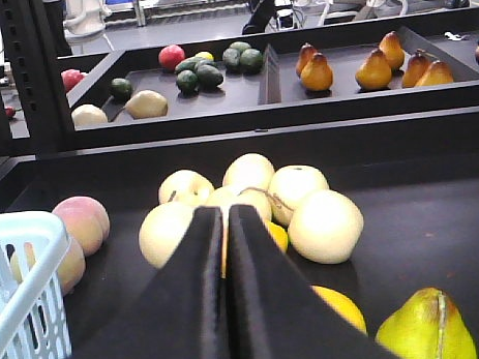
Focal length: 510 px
Question: How would the fingertips need to move, in centimeters along the camera axes x right, y down, z forward, to reach the yellow-green pear? Give x, y, z.
Answer: (15.2, 13.2, 26.3)

